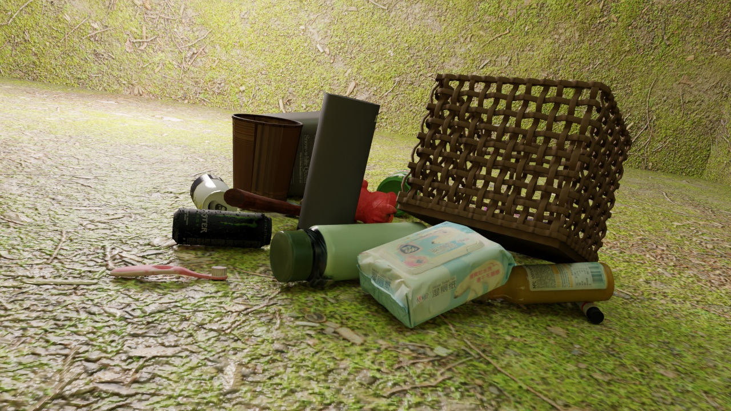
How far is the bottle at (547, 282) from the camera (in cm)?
70.8
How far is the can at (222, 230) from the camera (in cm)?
76.2
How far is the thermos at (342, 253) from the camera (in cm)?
71.5
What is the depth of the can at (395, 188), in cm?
114.4
